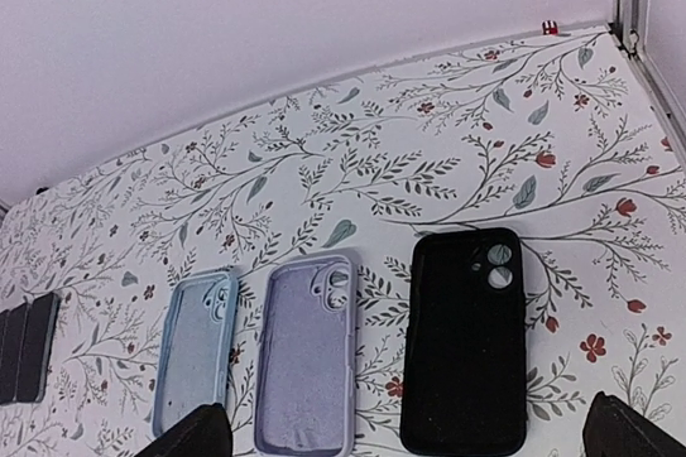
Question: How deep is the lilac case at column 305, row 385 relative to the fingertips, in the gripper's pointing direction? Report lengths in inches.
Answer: Close to 5.5 inches.

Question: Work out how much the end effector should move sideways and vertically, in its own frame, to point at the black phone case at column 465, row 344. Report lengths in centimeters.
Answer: Shift 4.0 centimeters to the right and 9.9 centimeters down.

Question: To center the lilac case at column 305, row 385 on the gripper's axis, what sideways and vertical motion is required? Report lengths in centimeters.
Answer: Aligning the claw with the lilac case at column 305, row 385 in the end effector's frame takes 6.7 centimeters to the left and 13.9 centimeters down.

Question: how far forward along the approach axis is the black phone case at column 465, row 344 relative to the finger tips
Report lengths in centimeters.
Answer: Looks like 13.9 centimeters.

